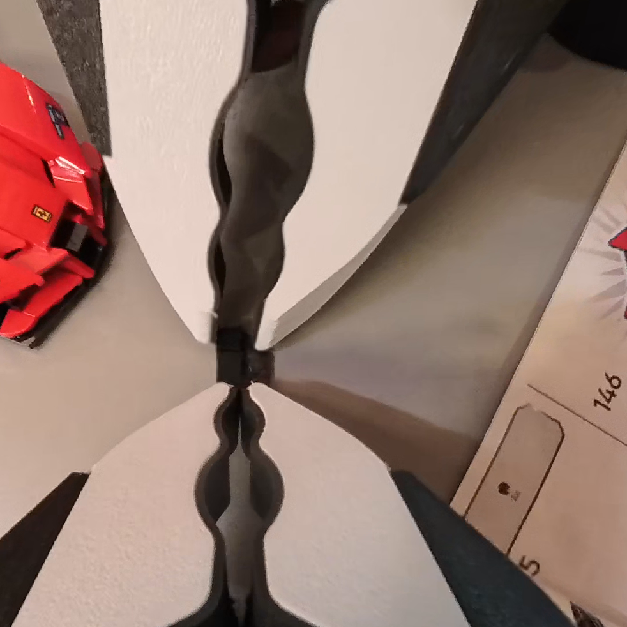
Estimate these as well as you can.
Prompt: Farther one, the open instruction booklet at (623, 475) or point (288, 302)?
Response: The open instruction booklet at (623, 475).

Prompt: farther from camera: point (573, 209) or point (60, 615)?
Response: Point (573, 209).

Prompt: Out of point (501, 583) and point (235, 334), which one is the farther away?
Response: Point (235, 334).

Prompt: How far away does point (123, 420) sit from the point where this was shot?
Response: 14 centimetres.

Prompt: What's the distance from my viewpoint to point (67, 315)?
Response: 15 centimetres.

